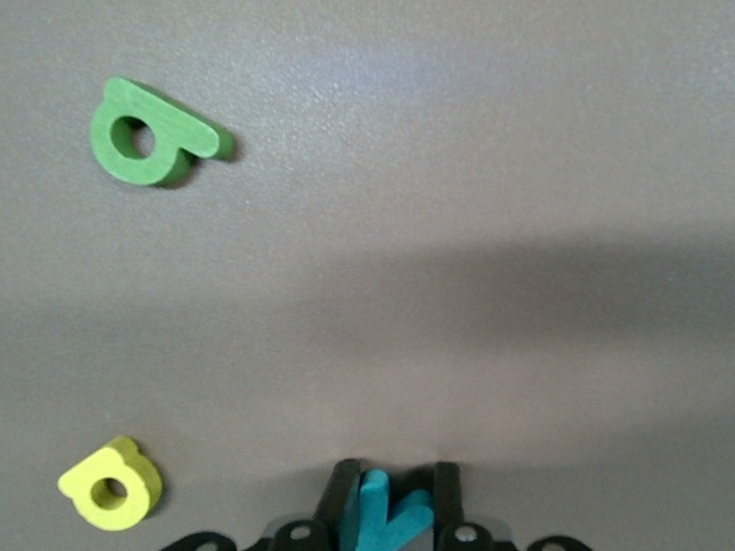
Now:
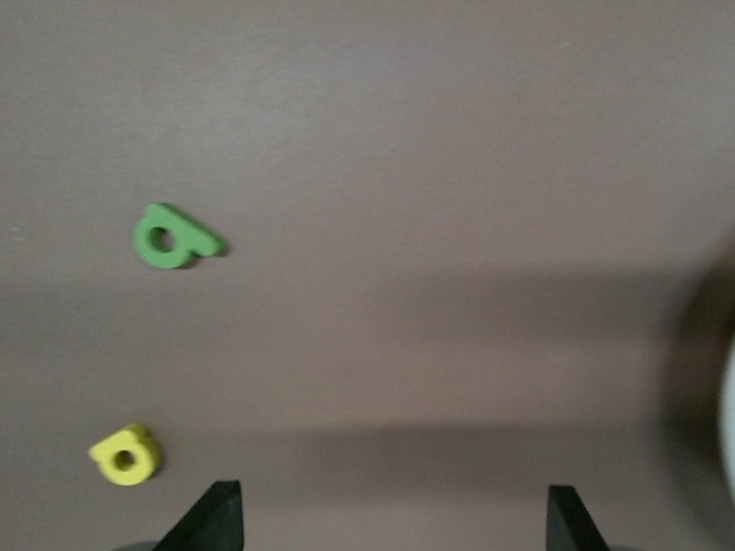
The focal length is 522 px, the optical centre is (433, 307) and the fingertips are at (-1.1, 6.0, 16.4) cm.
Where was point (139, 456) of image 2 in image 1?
[130, 485]
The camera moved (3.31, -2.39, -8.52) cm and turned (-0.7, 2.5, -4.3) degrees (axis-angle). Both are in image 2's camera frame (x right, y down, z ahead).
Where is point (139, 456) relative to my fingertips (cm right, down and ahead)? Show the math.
Same point in image 1: (130, 485)
Lens distortion: small
With the camera's turn undone = (130, 485) rotated by (0.7, -2.5, 4.3) degrees = (87, 458)
Parallax in x = 87 - 139 = -52 px
Pixels from centre = 87 - 433 = -346 px
Depth = (focal length * move right - pixels from centre * move ahead) / parallax = (522 * 3.31 - (-346) * (-8.52)) / (-52) = (1727.82 - 2947.92) / (-52) = -1220.1 / (-52) = 23.5 cm
Right of the camera ~ -13.4 cm
Down from the camera ~ 6.8 cm
Offset = (right, down, depth) - fingertips = (-13.4, 6.8, 23.5) - (-1.1, 6.0, 16.4) = (-12.3, 0.8, 7.1) cm
Between the fingers? no
